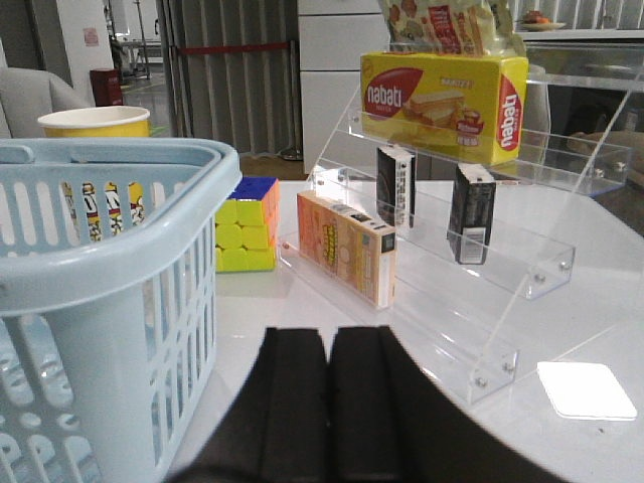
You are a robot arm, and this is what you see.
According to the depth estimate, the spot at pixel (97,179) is 0.396 meters from the camera.
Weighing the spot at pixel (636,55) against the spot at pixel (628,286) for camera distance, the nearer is the spot at pixel (636,55).
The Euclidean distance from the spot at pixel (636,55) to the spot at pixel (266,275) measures 0.406 meters.
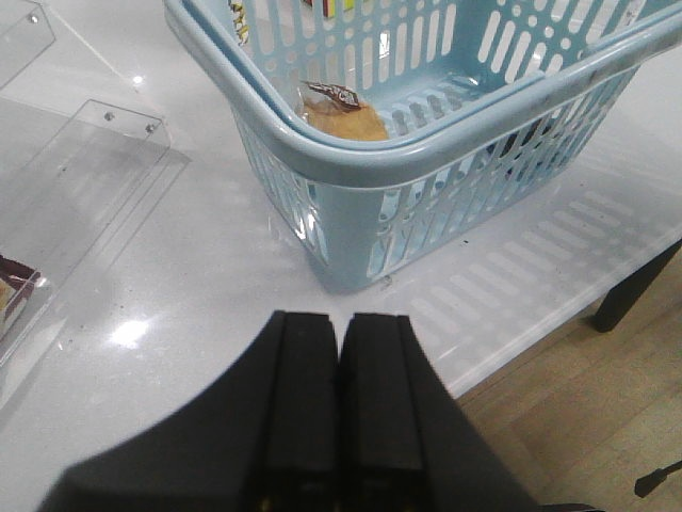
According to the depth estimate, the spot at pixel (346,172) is 0.238 meters from the camera.
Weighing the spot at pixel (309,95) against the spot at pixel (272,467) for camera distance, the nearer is the spot at pixel (272,467).
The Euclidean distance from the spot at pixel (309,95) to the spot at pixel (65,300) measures 0.258 meters.
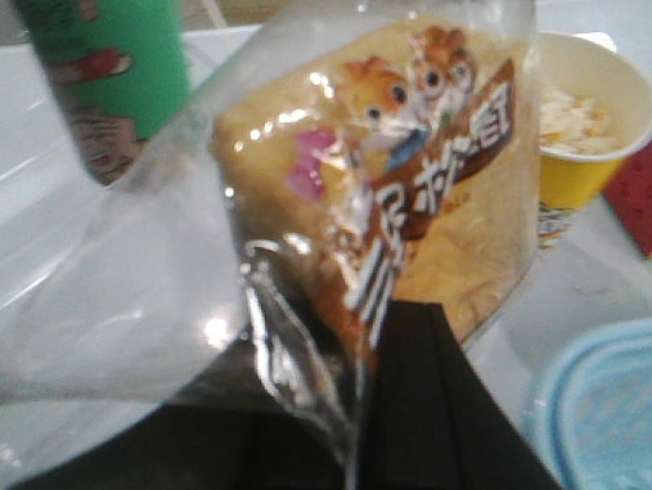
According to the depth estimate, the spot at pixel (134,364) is 0.171 meters from the camera.
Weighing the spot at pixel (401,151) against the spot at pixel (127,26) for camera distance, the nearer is the spot at pixel (401,151).
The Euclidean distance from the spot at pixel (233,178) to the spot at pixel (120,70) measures 0.196 meters.
